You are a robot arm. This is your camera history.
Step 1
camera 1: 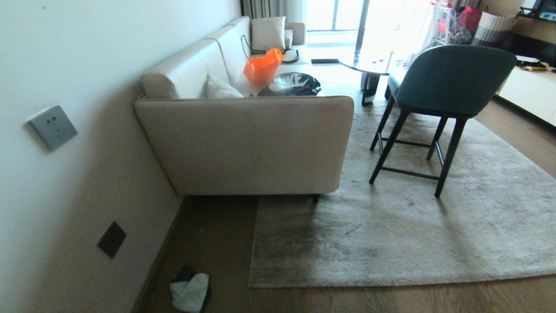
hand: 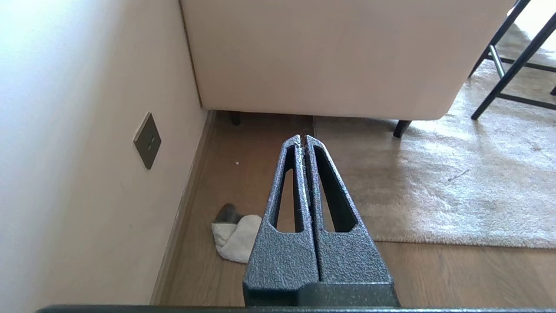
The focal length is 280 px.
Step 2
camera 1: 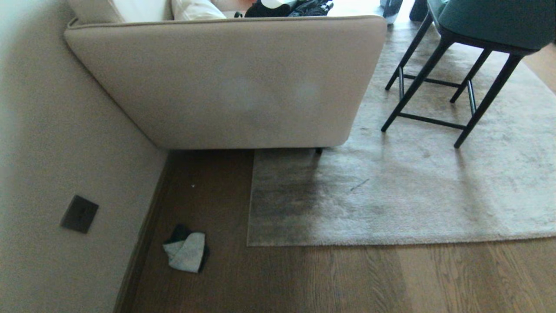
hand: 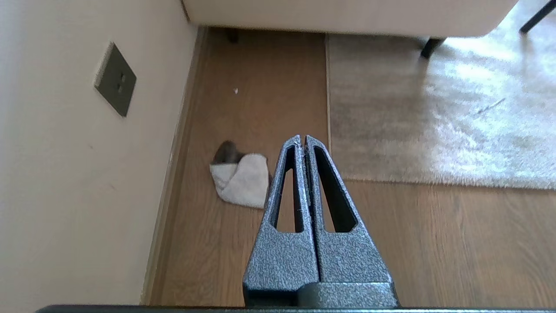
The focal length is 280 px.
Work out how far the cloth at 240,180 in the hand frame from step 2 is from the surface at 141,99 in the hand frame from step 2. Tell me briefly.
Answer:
Close to 31.2 cm.
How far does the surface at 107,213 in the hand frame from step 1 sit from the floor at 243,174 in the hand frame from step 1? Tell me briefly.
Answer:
roughly 56.4 cm
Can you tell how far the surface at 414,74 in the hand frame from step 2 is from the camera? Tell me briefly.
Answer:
About 92.0 cm.
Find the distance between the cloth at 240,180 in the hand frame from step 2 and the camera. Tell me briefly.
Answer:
Estimated at 74.4 cm.
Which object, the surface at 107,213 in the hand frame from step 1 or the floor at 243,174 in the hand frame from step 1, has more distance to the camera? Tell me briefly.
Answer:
The floor at 243,174 in the hand frame from step 1.
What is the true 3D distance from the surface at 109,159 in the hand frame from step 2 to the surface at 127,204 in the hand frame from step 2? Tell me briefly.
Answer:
Somewhere around 10.7 cm.
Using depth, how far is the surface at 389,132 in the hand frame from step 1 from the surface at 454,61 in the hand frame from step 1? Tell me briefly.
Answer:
Approximately 37.8 cm.
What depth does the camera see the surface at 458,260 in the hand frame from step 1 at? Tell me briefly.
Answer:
Roughly 81.8 cm from the viewpoint.
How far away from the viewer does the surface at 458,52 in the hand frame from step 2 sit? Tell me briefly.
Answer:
The depth is 96.4 cm.
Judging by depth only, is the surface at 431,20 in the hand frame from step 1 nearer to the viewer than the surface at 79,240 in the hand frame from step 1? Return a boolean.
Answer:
false
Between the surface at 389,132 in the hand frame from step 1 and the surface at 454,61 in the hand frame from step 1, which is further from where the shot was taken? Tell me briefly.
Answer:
The surface at 389,132 in the hand frame from step 1, I'd say.
